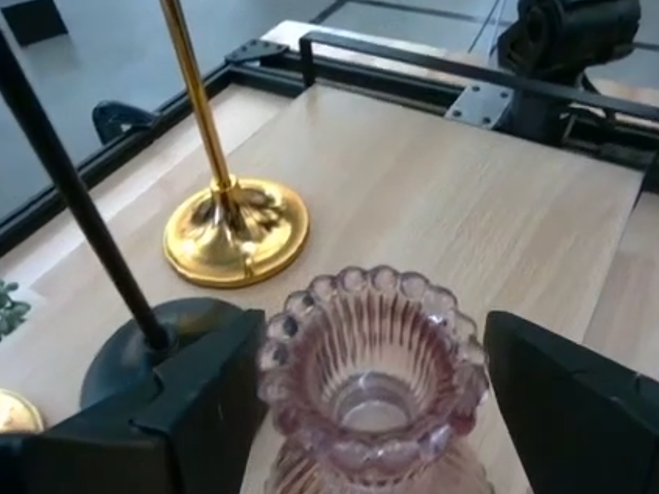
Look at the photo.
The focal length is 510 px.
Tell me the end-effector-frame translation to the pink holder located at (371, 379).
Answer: In the tool frame, the pink holder located at (371, 379) is offset from the fingertips by 2mm left, 8mm down and 6mm back.
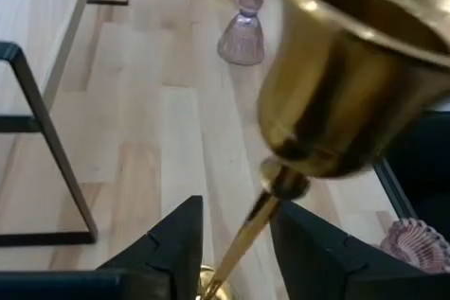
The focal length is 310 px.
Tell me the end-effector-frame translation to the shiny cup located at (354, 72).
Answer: In the tool frame, the shiny cup located at (354, 72) is offset from the fingertips by 13mm right, 51mm up and 46mm back.
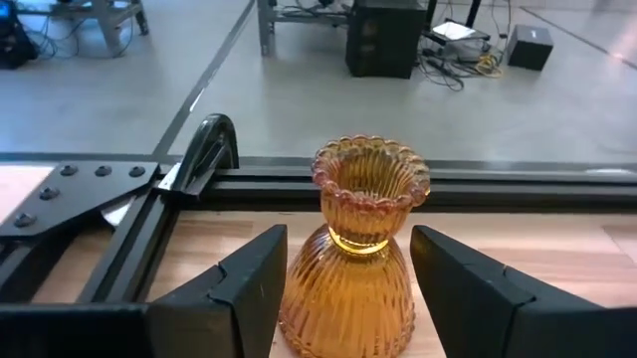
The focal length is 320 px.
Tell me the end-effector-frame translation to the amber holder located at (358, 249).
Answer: In the tool frame, the amber holder located at (358, 249) is offset from the fingertips by 3mm right, 5mm down and 1mm forward.
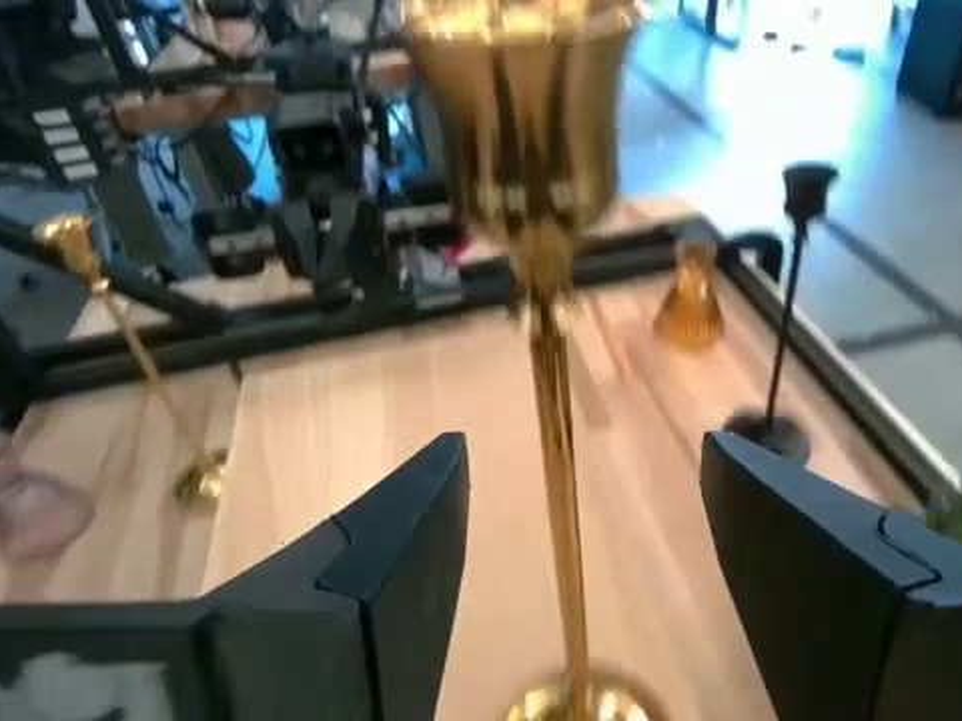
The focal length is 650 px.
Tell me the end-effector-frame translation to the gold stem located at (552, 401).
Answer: In the tool frame, the gold stem located at (552, 401) is offset from the fingertips by 8mm left, 7mm up and 12mm forward.
